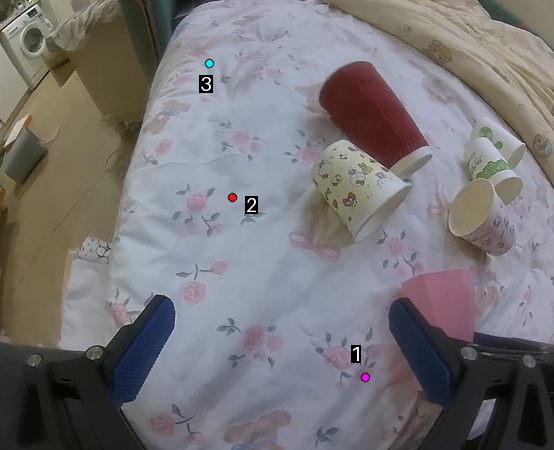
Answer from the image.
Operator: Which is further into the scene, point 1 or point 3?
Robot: Point 3
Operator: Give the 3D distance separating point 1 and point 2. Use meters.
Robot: Roughly 0.20 m
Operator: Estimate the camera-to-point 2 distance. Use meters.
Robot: Roughly 0.24 m
